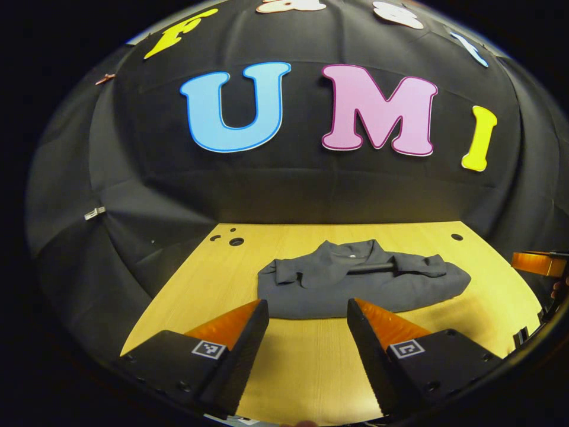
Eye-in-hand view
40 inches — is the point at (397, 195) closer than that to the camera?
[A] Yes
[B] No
A
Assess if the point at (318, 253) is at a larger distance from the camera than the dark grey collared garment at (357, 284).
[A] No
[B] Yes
B
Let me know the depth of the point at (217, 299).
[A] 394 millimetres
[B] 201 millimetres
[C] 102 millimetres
A
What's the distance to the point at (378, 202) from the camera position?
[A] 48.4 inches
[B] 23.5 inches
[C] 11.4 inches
B
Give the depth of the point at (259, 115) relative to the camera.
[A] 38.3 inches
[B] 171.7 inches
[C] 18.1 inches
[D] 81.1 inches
C
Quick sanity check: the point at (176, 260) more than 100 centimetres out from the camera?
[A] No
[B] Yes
A
